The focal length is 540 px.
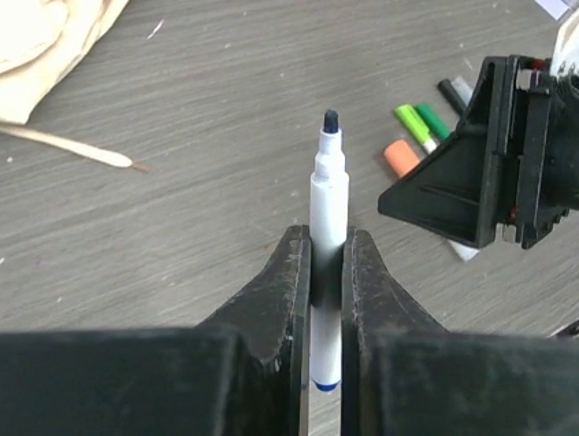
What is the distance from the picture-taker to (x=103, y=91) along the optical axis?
1.394 feet

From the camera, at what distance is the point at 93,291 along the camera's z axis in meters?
0.375

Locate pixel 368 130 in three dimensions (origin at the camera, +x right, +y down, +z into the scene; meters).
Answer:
(0.072, -0.078, 0.477)

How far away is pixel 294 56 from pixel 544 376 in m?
0.478

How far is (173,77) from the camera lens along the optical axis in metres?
0.445

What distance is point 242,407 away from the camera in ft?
0.148

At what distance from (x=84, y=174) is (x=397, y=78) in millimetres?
294

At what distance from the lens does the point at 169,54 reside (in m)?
0.451

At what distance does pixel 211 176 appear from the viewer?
42.5cm

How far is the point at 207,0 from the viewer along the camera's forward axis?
1.578 feet

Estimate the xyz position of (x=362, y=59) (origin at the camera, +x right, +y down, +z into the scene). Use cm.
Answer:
(7.0, -15.2, 50.3)

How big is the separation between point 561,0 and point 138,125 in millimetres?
309

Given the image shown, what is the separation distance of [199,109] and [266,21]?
0.117 m

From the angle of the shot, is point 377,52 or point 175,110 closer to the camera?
point 175,110

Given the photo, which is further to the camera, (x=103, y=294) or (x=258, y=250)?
(x=258, y=250)

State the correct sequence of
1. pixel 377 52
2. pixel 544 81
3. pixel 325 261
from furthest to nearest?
1. pixel 377 52
2. pixel 544 81
3. pixel 325 261

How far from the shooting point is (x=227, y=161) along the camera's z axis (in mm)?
432

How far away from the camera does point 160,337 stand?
36mm

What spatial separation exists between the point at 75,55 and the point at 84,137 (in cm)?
6.2

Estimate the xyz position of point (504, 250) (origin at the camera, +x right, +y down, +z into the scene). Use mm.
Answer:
(193, 29, 470)

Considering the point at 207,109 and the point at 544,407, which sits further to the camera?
the point at 207,109

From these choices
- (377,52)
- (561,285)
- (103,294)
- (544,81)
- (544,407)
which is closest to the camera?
(544,407)

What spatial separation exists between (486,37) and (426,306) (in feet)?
1.028
